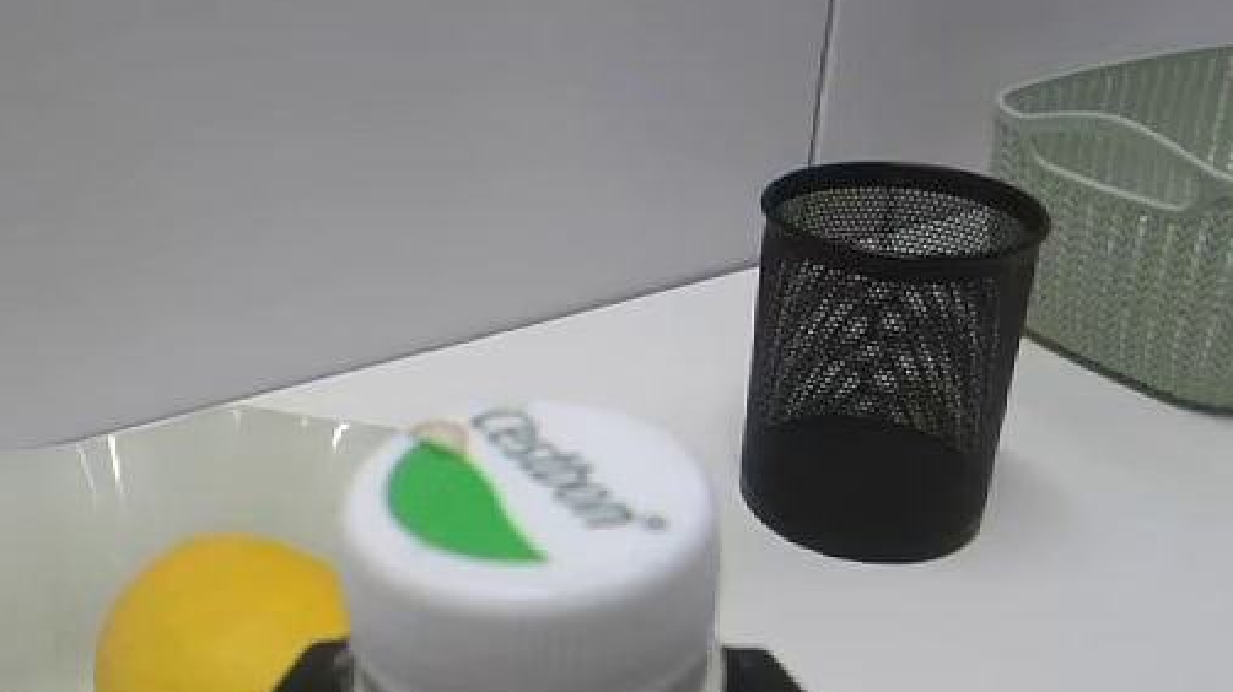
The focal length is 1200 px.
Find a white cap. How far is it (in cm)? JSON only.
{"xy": [526, 565], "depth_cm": 8.8}
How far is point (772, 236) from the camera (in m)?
0.346
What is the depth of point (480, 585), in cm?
8.7
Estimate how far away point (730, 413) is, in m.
0.438
